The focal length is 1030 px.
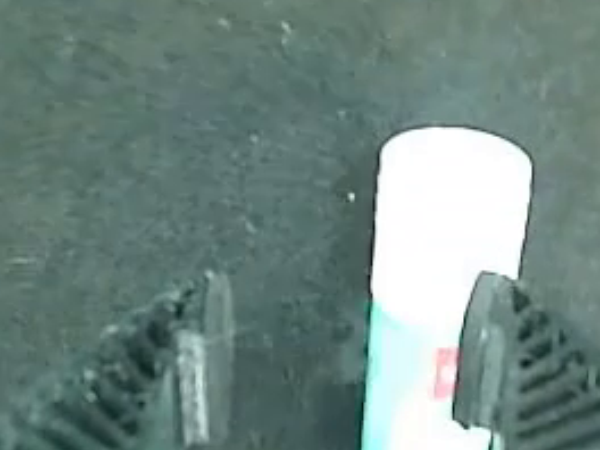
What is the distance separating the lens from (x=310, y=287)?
175 mm

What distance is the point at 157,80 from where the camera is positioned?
0.520 feet

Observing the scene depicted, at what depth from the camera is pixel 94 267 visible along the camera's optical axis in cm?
17.4

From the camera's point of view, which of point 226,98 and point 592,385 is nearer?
point 592,385

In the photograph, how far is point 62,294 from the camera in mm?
176

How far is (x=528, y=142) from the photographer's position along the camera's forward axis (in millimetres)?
164

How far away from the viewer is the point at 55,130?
0.532 ft

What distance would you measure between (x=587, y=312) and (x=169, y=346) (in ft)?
0.282

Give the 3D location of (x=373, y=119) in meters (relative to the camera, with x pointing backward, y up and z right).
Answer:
(-0.162, 0.017, 0.012)

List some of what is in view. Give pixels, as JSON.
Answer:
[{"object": "white stick", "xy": [432, 407]}]

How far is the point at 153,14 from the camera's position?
154 millimetres

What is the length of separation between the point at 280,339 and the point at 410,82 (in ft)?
0.167

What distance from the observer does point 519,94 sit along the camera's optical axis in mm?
160

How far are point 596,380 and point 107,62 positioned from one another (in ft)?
0.284

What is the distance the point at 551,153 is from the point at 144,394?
82mm

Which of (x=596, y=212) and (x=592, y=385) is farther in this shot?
(x=596, y=212)

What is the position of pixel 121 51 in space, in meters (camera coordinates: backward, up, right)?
(-0.156, 0.027, -0.027)
